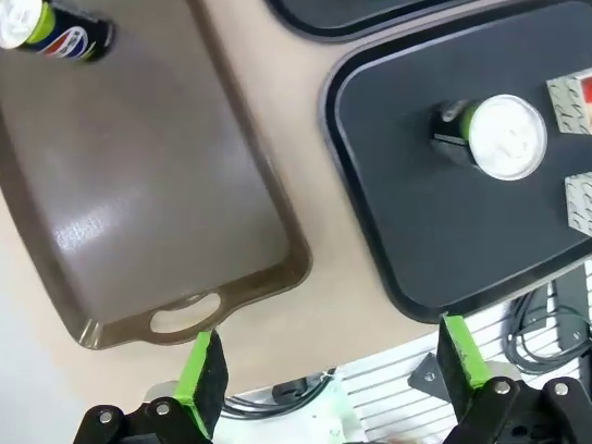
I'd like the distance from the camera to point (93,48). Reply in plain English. It's roughly 293 mm from the lens.
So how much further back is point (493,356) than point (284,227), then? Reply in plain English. It's 192 mm deeper.
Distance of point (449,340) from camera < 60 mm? No.
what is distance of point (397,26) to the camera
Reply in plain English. I'd say 304 mm.
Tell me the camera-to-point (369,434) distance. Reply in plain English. It's 594 mm away.
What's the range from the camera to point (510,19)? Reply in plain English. About 293 mm.
